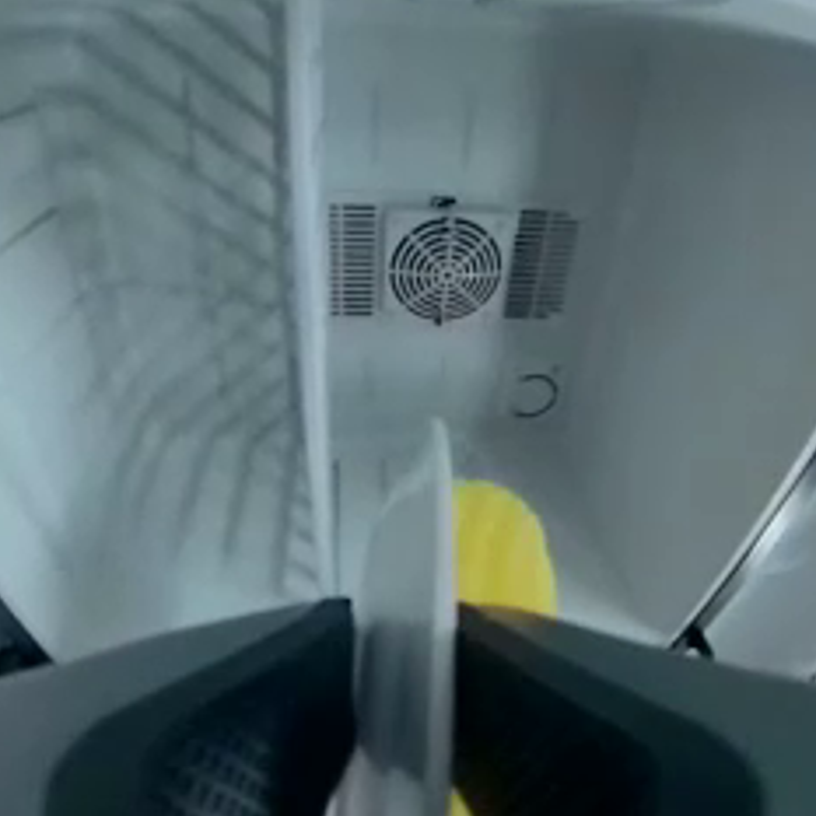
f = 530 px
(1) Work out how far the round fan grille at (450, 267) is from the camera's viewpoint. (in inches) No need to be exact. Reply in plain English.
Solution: Measured from the camera, the round fan grille at (450, 267) is 15 inches away.
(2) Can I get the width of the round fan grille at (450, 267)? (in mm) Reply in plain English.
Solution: The round fan grille at (450, 267) is approximately 83 millimetres in width.
